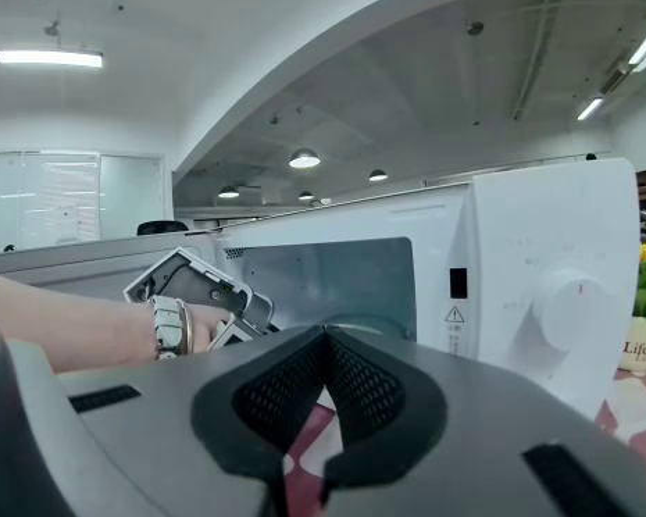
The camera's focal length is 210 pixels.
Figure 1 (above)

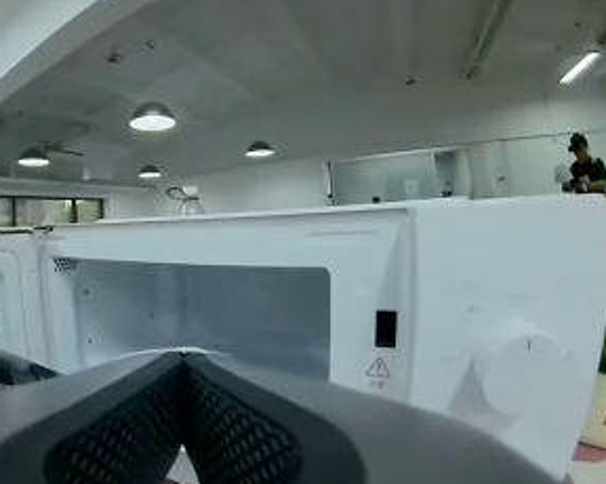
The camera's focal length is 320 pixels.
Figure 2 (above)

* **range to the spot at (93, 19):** 1.18 metres.
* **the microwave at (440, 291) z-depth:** 0.16 metres.
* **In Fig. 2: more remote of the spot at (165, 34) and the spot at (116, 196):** The spot at (116, 196).
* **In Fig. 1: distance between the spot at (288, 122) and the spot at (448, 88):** 3.15 metres.
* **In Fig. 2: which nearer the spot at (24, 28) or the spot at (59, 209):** The spot at (24, 28).
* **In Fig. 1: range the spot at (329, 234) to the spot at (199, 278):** 0.13 metres.
